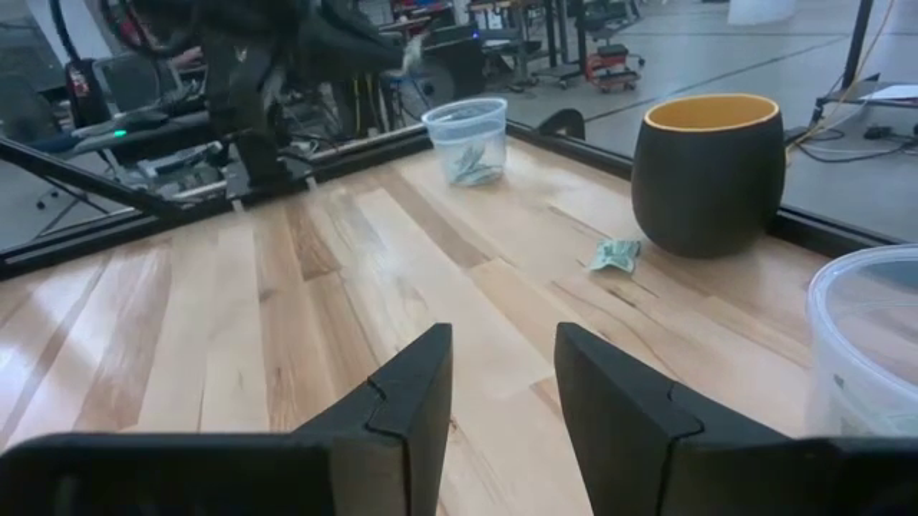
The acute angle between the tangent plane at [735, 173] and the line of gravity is 6°.
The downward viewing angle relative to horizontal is 30°.
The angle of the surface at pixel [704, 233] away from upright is 13°.
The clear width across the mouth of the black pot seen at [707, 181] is 0.078 m.
